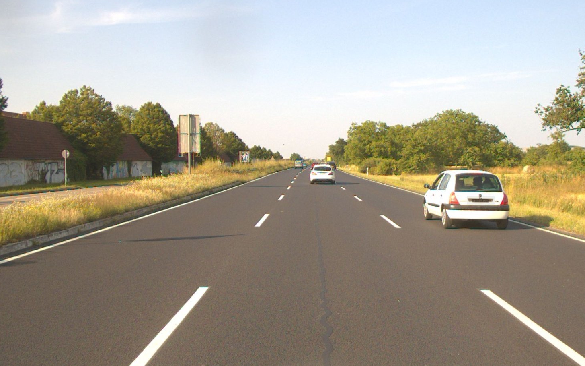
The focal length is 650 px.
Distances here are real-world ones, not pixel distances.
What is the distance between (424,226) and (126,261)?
8.24 metres

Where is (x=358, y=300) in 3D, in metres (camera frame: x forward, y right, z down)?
(7.46, 0.76, 1.28)

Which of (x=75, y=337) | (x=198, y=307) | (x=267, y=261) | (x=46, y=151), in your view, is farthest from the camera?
(x=46, y=151)

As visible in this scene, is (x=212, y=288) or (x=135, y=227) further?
(x=135, y=227)

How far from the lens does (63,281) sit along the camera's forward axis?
28.9 feet

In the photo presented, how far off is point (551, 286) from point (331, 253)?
4060 mm

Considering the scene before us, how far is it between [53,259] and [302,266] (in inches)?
161

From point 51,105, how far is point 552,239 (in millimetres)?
76324

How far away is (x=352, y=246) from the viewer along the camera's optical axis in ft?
40.6

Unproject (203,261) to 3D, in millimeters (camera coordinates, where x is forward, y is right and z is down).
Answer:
(10541, -1419, 1191)

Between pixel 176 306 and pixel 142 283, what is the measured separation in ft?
5.17

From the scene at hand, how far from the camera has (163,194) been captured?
2441 cm

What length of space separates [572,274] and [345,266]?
10.9 feet

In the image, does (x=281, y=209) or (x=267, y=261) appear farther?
(x=281, y=209)

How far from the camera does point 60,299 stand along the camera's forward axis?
300 inches

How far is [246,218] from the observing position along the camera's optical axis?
61.7 ft

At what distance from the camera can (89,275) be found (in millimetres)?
9360

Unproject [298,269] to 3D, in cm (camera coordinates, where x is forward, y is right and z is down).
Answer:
(964, 10, 121)

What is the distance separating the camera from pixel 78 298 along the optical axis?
7.75 m

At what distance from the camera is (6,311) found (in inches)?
278

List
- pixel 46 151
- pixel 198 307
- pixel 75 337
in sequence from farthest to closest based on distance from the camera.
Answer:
pixel 46 151 → pixel 198 307 → pixel 75 337

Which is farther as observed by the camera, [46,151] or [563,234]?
[46,151]

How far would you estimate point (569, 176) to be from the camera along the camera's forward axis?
3545 centimetres
